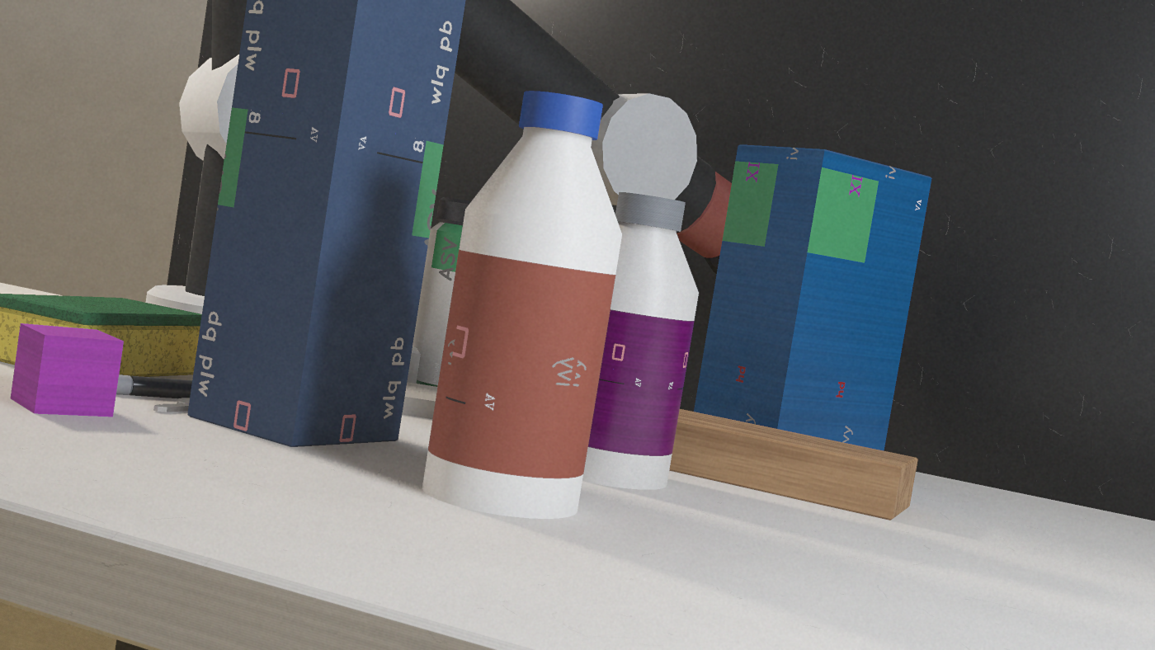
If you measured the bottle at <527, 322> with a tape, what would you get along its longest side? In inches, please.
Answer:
6.1 inches
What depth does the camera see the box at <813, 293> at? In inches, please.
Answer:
26.9 inches
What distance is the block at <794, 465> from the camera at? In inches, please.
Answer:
24.4 inches
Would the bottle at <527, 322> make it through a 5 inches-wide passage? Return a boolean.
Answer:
true
